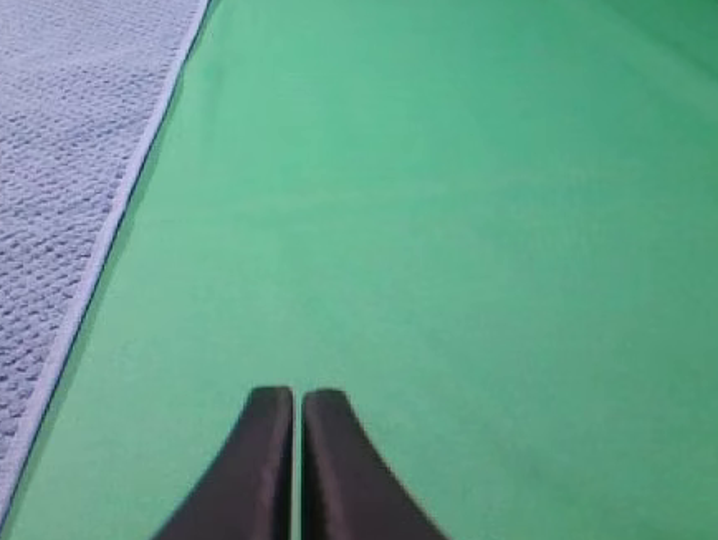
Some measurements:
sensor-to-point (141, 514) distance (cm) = 27.1
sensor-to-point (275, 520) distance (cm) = 8.6
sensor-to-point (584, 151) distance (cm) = 40.4
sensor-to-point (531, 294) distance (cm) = 33.4
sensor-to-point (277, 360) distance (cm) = 31.8
